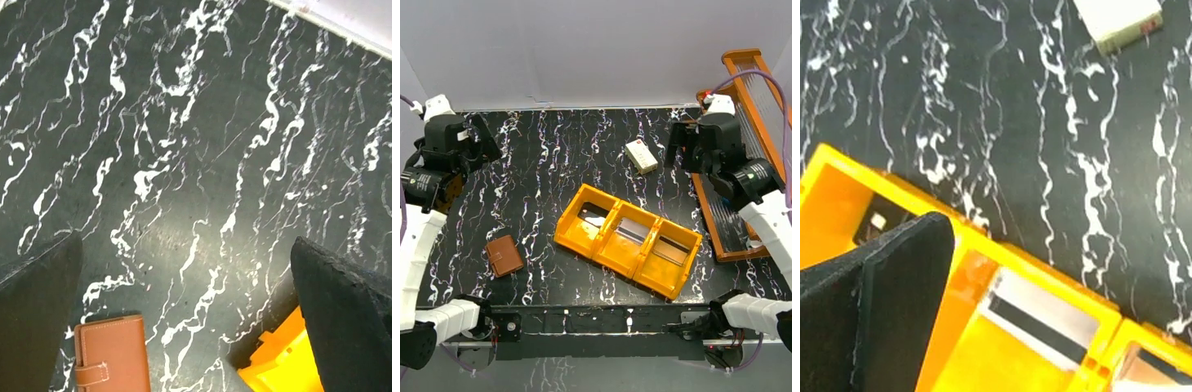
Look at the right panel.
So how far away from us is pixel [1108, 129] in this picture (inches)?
17.1 in
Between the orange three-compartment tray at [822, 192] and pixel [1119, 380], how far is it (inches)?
10.0 in
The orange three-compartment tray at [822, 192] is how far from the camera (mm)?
441 mm
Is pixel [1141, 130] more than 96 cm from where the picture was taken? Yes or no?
no
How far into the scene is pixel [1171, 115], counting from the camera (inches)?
16.4 in
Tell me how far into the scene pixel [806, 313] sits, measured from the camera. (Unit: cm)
9.5 cm
